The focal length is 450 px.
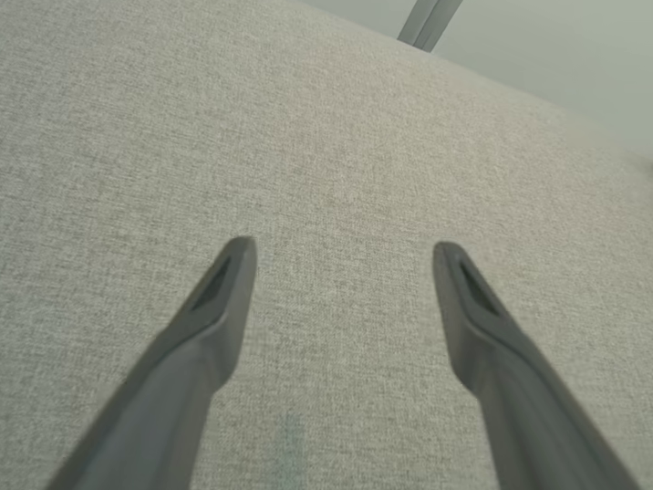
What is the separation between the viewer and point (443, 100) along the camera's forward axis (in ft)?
1.024

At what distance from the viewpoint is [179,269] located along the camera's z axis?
0.164 m

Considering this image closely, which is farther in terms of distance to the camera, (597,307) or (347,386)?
(597,307)

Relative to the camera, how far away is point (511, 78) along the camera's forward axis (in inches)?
26.30

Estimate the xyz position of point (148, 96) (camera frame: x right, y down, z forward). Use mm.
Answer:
(-83, -69, 205)

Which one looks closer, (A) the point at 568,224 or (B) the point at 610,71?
(A) the point at 568,224

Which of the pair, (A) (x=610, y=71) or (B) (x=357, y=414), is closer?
(B) (x=357, y=414)

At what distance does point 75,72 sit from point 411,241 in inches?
6.80

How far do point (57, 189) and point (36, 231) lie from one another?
0.019m

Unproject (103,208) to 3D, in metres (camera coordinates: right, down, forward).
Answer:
(-0.083, -0.014, 0.166)

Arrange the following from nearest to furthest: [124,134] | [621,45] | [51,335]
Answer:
1. [51,335]
2. [124,134]
3. [621,45]

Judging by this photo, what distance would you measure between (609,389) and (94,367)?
0.736ft

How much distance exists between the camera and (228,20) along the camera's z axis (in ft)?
0.883

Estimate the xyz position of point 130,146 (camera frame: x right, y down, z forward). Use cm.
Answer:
(-8.2, -4.1, 18.5)

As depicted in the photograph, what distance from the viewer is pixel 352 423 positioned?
159 millimetres

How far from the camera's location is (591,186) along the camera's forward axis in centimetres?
32.9

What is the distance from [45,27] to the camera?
207 mm

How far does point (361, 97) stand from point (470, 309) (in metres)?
0.211

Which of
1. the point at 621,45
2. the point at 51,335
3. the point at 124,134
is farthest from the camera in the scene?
the point at 621,45

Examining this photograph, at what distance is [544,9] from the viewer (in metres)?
0.588

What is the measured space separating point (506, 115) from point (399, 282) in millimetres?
213

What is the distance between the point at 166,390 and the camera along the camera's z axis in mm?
71

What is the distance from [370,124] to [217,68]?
3.55 inches
